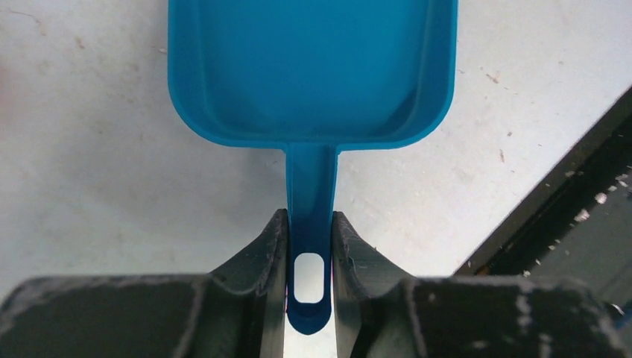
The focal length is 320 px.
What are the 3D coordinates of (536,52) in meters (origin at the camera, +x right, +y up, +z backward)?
(0.111, 0.064, -0.160)

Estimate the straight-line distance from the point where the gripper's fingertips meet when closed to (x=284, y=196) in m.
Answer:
0.024

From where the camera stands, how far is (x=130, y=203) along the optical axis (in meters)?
0.163

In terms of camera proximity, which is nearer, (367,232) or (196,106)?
(196,106)

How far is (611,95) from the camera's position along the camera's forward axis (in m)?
0.164

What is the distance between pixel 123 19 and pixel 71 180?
8.3cm

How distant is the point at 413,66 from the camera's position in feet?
0.494

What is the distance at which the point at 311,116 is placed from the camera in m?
0.152

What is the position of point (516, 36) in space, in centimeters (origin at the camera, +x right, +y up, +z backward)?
(9.9, 7.2, -15.9)

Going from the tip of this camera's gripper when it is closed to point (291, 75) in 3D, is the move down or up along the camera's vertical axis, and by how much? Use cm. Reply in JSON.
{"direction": "up", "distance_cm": 6.7}

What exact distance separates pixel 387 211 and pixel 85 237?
158mm

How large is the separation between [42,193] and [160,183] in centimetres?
6.0

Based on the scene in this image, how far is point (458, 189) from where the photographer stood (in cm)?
16.8

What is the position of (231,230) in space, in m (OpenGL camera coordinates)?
(-0.045, -0.026, -0.167)

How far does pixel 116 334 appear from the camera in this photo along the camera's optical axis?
0.031m

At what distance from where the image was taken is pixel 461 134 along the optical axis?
6.47 inches

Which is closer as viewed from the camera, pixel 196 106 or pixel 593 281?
pixel 196 106

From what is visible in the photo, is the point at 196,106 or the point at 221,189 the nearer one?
the point at 196,106

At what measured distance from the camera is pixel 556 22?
158mm

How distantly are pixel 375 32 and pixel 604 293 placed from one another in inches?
7.41

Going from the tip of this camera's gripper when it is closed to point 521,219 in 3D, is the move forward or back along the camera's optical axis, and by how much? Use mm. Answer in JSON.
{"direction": "forward", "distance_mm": 24}

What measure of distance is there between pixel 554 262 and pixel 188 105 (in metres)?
0.203

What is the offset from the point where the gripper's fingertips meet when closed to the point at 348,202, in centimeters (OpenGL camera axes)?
(1.8, 0.6, -1.8)

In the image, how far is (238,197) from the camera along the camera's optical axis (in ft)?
0.540

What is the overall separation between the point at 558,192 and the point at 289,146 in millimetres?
151
